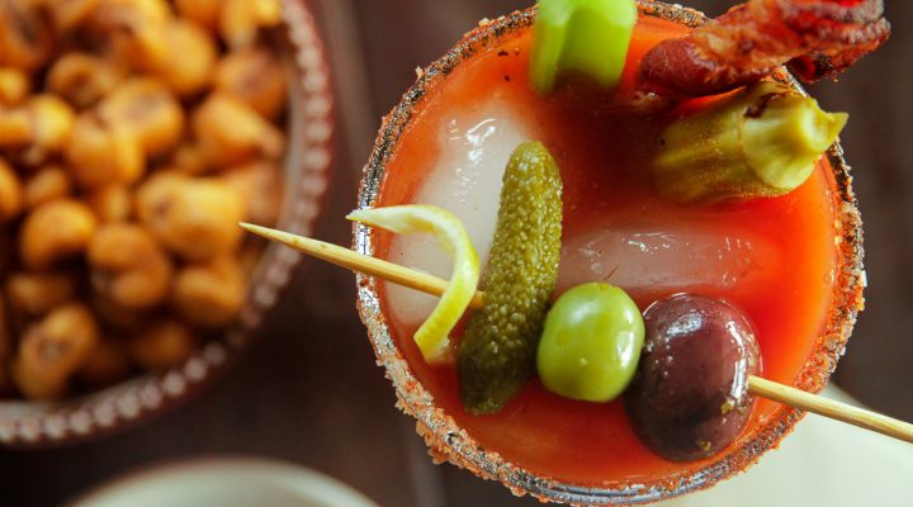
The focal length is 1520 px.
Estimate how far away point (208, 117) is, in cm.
37.5
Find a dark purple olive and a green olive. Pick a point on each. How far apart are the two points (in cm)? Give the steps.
Dark purple olive: pixel (692, 378), depth: about 26.2 cm
Green olive: pixel (591, 344), depth: about 25.9 cm
Gap in the image plane: about 1.9 cm
Depth gap = 26.2 - 25.9 = 0.3 cm
Total distance = sqrt(gap in the image plane^2 + depth gap^2) = sqrt(1.9^2 + 0.3^2) = 1.9 cm
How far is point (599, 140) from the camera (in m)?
0.286
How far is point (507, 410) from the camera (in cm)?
28.1
